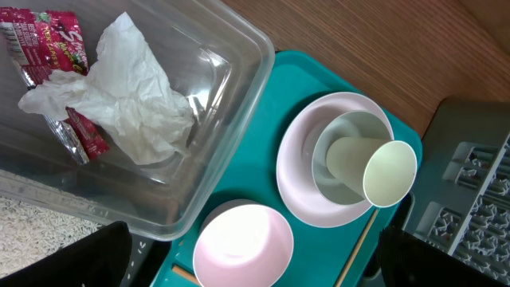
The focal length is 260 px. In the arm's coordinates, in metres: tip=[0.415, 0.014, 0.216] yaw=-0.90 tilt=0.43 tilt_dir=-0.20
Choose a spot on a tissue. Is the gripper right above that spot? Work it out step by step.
Tissue: at (123, 96)
Spot straight below the gripper: (192, 140)
Error right in the image: about -0.064 m
Error up in the image: about 0.050 m
Image right, in the arm's axes = (cos(yaw), sin(yaw)) = (cos(-0.90), sin(-0.90)) = (0.622, -0.783)
Image up, in the arm's axes = (-sin(yaw), cos(yaw)) = (0.783, 0.622)
Move = error right * image right + error up * image up = -0.064 * (0.622, -0.783) + 0.050 * (0.783, 0.622) = (-0.001, 0.081) m
New position = tip + move = (0.415, 0.014) + (-0.001, 0.081) = (0.414, 0.095) m
Length of the move = sqrt((-0.001)^2 + 0.081^2) = 0.081 m
Lined up (within 0.02 m)? 0.081 >= 0.02, so no
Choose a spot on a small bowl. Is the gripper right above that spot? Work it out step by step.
Small bowl: at (245, 242)
Spot straight below the gripper: (192, 140)
Error right in the image: about 0.061 m
Error up in the image: about -0.137 m
Image right, in the arm's axes = (cos(yaw), sin(yaw)) = (cos(-0.90), sin(-0.90)) = (0.622, -0.783)
Image up, in the arm's axes = (-sin(yaw), cos(yaw)) = (0.783, 0.622)
Move = error right * image right + error up * image up = 0.061 * (0.622, -0.783) + (-0.137) * (0.783, 0.622) = (-0.069, -0.133) m
New position = tip + move = (0.415, 0.014) + (-0.069, -0.133) = (0.346, -0.119) m
Length of the move = sqrt((-0.069)^2 + (-0.133)^2) = 0.150 m
Lined up (within 0.02 m)? 0.150 >= 0.02, so no
